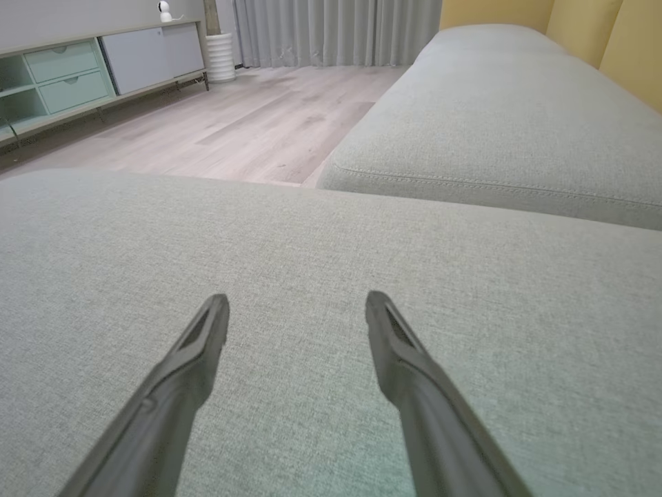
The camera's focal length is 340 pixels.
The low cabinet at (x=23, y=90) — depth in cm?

154.6

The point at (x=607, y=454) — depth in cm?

13.8

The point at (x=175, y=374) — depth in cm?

7.3

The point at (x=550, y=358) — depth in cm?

17.6

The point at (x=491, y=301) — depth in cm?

20.9

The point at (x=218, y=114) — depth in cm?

217.8

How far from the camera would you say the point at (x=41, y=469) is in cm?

12.6

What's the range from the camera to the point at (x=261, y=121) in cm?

199.6

